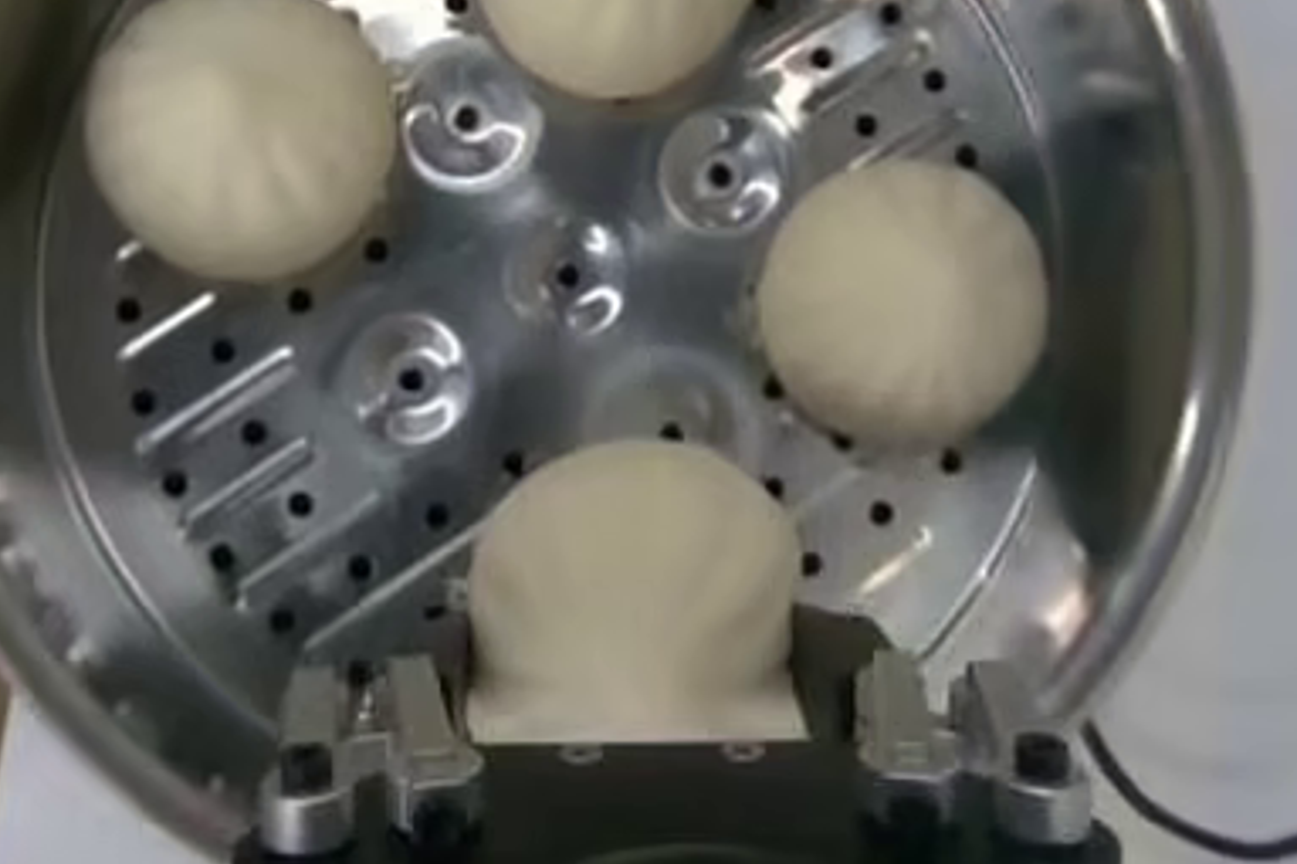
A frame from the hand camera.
Could you tell me the width of the small cream-white steamed bun seen at (242, 96)? Answer in a sentence.
I'd estimate 73 millimetres.

How far away from the viewer does the small cream-white steamed bun seen at (242, 96) sit? Tell me briefly.
Roughly 265 millimetres.

